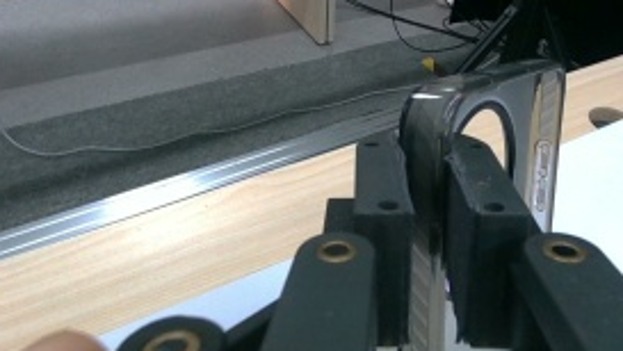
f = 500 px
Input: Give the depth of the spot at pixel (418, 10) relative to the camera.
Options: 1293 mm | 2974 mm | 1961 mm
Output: 1961 mm
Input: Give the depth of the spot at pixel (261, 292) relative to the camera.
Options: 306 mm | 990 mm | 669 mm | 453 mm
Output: 306 mm
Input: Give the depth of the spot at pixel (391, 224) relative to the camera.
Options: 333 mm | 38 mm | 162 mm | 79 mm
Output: 79 mm
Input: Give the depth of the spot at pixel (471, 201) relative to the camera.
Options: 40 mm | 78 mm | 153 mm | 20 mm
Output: 78 mm
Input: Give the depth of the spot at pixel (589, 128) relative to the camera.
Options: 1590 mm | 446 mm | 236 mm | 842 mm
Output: 446 mm
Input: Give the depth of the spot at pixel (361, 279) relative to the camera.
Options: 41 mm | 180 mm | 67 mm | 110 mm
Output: 67 mm
